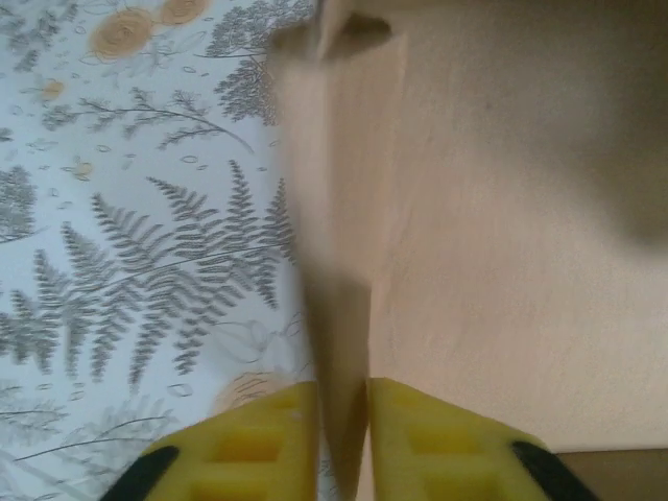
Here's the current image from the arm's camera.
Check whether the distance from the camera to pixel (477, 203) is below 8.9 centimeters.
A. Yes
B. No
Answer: B.
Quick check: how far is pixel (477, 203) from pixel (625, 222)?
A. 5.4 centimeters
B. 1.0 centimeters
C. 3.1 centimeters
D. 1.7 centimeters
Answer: A.
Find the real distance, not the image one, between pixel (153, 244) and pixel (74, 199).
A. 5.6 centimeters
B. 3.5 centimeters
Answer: A.
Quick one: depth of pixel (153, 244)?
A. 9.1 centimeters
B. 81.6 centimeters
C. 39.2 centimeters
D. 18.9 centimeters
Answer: D.
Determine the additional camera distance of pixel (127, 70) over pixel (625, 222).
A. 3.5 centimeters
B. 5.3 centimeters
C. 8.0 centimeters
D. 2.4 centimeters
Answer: C.
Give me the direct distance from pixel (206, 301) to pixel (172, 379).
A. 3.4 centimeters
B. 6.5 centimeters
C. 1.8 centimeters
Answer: A.
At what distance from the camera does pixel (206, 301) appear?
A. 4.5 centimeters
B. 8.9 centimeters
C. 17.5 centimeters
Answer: C.
